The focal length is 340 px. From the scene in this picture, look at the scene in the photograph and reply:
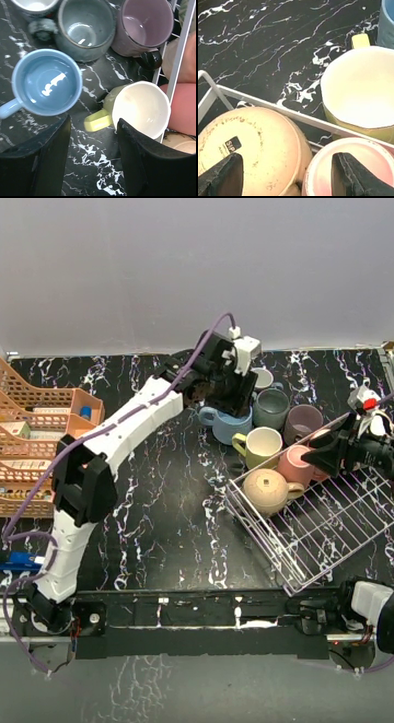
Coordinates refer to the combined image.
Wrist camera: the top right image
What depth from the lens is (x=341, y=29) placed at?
455 millimetres

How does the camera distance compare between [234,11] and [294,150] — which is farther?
[234,11]

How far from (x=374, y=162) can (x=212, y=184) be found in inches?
4.84

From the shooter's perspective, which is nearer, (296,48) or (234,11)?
(296,48)

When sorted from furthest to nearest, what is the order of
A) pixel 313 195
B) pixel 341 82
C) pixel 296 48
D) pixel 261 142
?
pixel 296 48, pixel 341 82, pixel 261 142, pixel 313 195

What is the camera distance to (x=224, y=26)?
50.7 centimetres

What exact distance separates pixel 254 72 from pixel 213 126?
0.20 metres

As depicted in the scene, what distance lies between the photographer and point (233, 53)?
475 millimetres

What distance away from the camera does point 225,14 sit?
20.45 inches

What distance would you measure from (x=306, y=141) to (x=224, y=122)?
67 mm

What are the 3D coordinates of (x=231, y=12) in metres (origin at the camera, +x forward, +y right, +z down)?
(0.519, -0.096, -0.128)

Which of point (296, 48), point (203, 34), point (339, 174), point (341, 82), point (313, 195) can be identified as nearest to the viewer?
point (339, 174)

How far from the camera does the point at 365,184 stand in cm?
9.8

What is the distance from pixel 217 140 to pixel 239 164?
0.384 feet

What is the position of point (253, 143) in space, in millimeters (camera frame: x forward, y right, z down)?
(242, -31, 33)

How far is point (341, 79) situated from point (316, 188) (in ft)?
0.37

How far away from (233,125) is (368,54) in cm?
12.9

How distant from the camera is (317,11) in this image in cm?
48.2

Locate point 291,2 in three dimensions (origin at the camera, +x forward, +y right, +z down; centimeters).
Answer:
(50.2, -0.6, -13.9)

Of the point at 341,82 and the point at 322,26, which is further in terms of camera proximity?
the point at 322,26

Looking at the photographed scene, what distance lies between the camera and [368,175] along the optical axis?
0.11m

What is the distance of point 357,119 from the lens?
0.26m

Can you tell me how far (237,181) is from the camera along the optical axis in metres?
0.13
